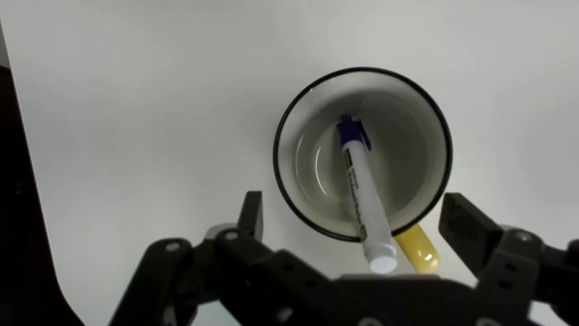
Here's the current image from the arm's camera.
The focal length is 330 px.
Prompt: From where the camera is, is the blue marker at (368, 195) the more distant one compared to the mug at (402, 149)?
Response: no

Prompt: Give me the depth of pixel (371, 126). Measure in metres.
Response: 0.244 meters

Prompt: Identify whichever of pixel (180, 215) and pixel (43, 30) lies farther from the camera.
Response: pixel (43, 30)

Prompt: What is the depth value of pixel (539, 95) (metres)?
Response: 0.236 meters

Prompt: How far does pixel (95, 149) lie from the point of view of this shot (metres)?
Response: 0.321 meters

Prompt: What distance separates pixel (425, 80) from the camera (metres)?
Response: 0.255 meters

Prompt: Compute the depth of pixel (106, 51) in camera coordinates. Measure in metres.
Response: 0.327 meters

